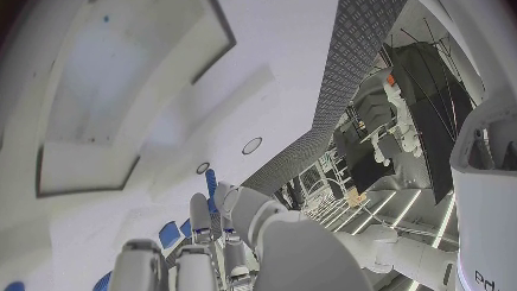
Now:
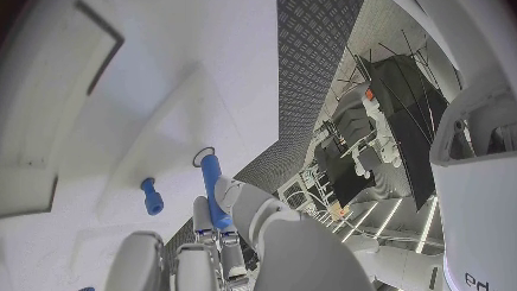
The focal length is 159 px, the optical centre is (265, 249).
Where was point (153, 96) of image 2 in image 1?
[228, 91]
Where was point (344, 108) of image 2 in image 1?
[365, 93]
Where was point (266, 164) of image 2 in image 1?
[296, 151]
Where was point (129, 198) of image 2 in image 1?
[187, 180]
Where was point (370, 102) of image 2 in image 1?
[391, 88]
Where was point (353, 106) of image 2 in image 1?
[375, 91]
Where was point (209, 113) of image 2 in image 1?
[265, 108]
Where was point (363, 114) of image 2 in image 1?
[384, 100]
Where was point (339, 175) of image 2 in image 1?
[358, 160]
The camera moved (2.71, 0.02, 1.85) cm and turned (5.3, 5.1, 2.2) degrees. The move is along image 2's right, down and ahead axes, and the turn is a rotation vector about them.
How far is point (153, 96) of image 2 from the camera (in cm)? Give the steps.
Same point in image 1: (228, 91)
Lens distortion: too large to triangulate
Estimated depth ≈ 5.3 cm
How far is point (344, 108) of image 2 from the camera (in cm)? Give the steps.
Same point in image 1: (365, 93)
Lens distortion: too large to triangulate
Estimated depth ≈ 123.8 cm
